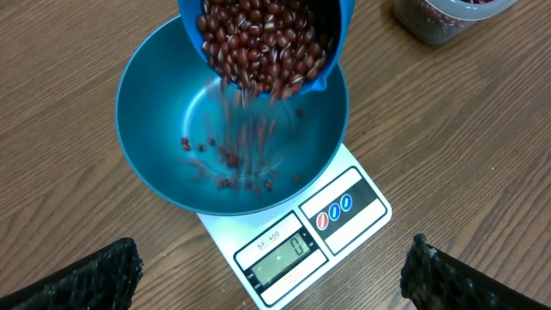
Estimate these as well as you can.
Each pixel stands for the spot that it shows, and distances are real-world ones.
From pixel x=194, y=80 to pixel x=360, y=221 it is 203 millimeters.
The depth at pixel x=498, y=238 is 273 millimeters.
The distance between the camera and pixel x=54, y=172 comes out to 289 millimeters.
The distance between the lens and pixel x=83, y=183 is 285 millimeters.
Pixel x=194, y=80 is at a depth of 260 millimeters.
